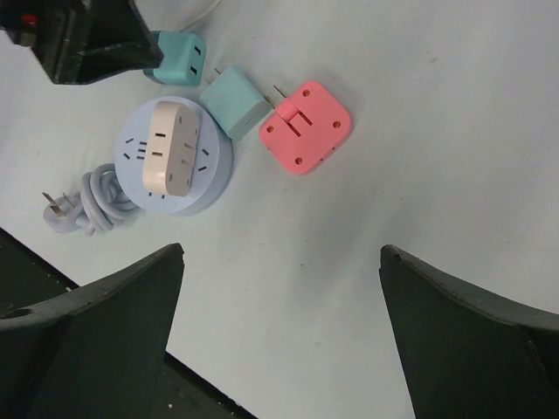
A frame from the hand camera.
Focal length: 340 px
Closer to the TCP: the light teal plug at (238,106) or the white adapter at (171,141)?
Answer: white adapter
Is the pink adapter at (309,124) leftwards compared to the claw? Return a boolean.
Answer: false
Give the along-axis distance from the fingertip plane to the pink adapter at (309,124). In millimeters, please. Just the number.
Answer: 140
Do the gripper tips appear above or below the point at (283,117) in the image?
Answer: below
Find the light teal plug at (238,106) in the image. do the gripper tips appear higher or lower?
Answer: lower
